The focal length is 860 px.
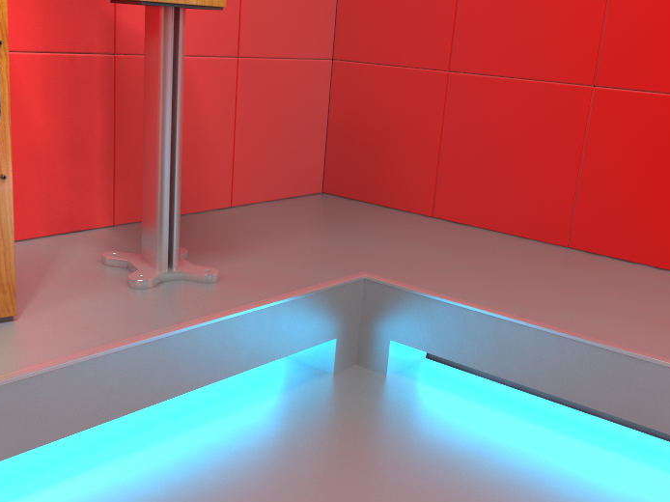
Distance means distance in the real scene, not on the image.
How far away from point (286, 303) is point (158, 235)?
353 mm

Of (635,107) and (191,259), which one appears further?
(635,107)

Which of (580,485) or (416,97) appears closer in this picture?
(580,485)

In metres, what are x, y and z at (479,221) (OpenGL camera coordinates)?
(0.49, 0.10, -2.92)

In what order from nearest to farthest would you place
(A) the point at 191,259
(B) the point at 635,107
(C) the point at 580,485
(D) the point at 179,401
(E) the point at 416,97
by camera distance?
(C) the point at 580,485, (D) the point at 179,401, (A) the point at 191,259, (B) the point at 635,107, (E) the point at 416,97

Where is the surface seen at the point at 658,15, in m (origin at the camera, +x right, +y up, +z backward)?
(0.91, 0.66, -2.48)

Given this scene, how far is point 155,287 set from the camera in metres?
2.01

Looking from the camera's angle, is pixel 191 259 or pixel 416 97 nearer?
pixel 191 259

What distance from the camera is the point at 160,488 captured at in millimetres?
1615

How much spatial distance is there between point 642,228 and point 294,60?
1294 mm

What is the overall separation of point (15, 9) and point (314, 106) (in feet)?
4.11

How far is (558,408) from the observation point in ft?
7.02

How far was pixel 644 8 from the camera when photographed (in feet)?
8.19

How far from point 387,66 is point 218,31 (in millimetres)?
647

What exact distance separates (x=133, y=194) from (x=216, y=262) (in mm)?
484

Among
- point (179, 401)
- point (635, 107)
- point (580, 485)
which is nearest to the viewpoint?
point (580, 485)

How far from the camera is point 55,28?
2.26 m

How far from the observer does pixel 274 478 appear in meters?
1.69

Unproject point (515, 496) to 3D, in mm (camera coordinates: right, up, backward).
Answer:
(358, -490, -1704)

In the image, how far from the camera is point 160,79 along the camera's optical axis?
196cm

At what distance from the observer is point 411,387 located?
2.19 m

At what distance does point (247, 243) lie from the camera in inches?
97.6

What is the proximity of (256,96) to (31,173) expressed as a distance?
2.94 feet
